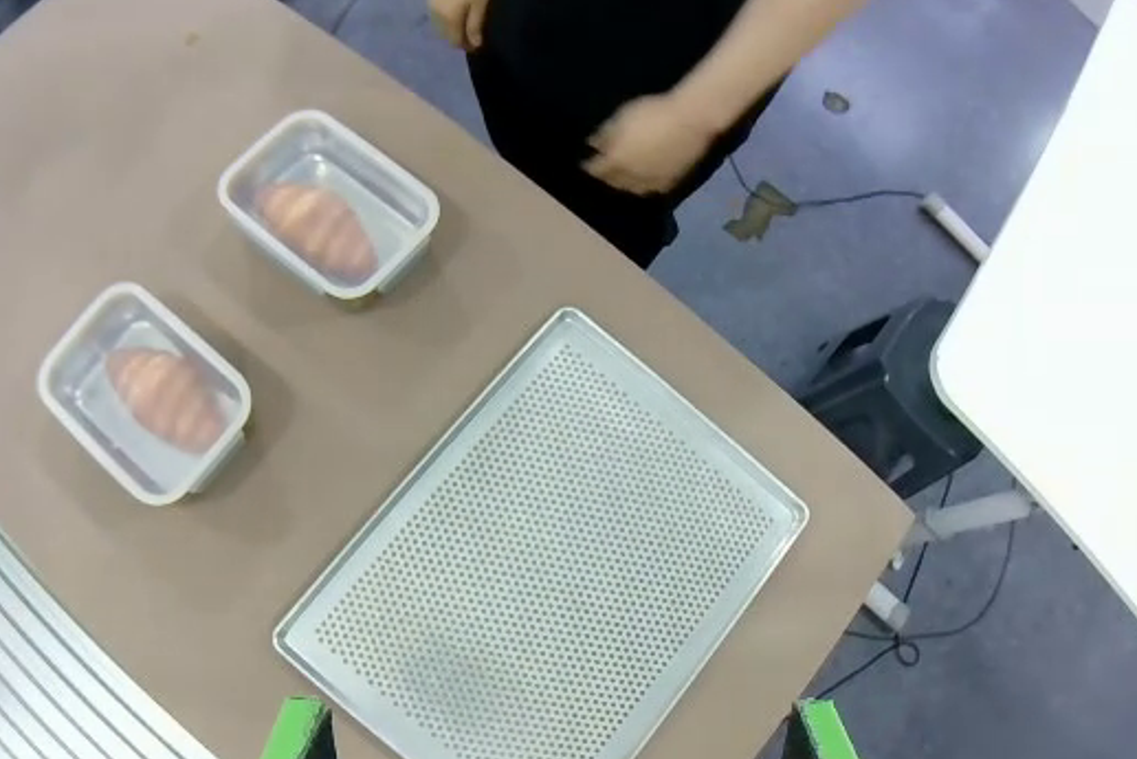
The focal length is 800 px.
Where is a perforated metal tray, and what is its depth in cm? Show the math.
Location: (544, 575)
Edges: (401, 758), (699, 411)
Apparent size = √((699 − 401)² + (758 − 411)²) = 457 px
Real size ≈ 41.2 cm
Distance from the camera = focal length × real size / apparent size = 800 × 41.2 / 457 = 72.1 cm
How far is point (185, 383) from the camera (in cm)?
63.4
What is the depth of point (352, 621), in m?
0.659
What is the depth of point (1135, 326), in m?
0.864
